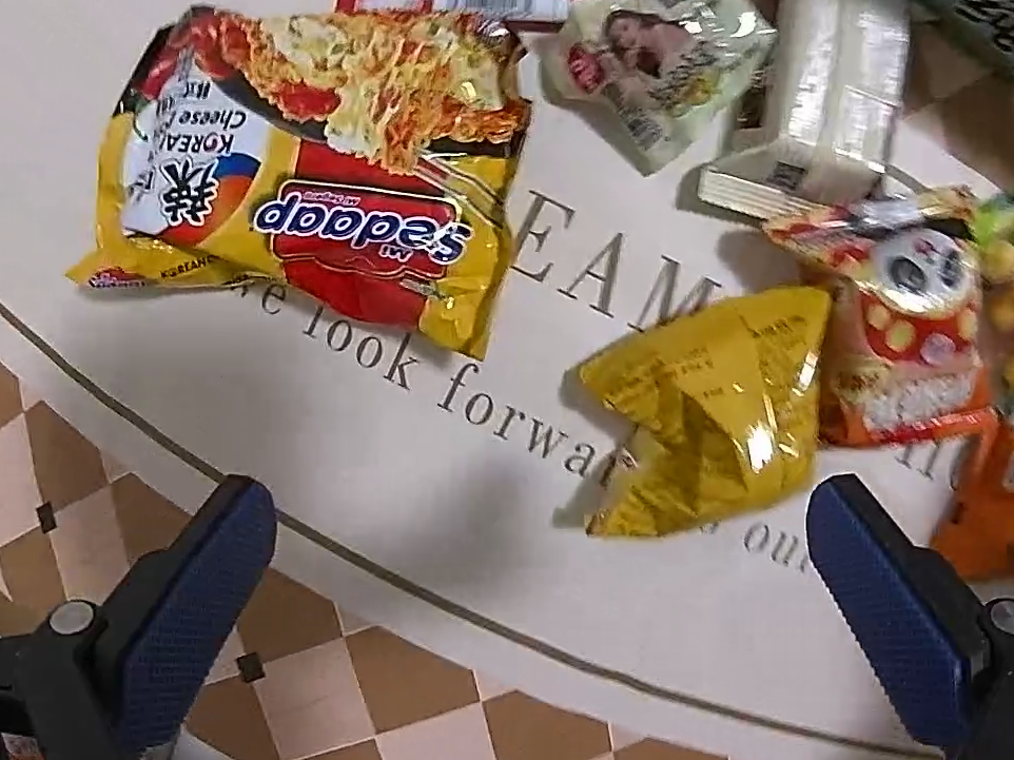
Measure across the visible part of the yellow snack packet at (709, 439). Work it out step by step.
True size ~ 7.2 cm
Endpoints: (702, 310), (715, 520)
Apparent size = sqrt((715 - 702)**2 + (520 - 310)**2) = 210 px
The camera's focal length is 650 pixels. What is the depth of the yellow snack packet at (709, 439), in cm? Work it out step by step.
Distance = focal length * true size / apparent size = 650 * 7.2 / 210 = 22.3 cm
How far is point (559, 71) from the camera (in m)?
0.23
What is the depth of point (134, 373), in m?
0.23
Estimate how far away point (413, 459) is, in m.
0.23
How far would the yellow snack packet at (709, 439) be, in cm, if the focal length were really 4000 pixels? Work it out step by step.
Distance = focal length * true size / apparent size = 4000 * 7.2 / 210 = 137.1 cm
